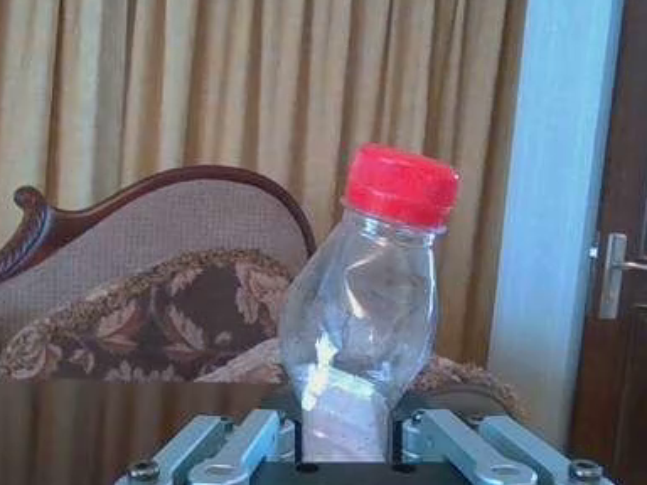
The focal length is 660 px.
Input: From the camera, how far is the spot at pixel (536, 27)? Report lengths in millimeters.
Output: 2215
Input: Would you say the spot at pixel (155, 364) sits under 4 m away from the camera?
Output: yes
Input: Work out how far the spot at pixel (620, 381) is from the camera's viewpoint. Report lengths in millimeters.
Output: 1862
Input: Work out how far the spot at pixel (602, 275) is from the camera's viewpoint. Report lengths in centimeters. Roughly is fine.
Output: 183
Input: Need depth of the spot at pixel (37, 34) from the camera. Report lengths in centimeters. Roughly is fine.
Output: 215
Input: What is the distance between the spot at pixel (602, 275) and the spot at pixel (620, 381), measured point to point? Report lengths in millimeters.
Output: 310
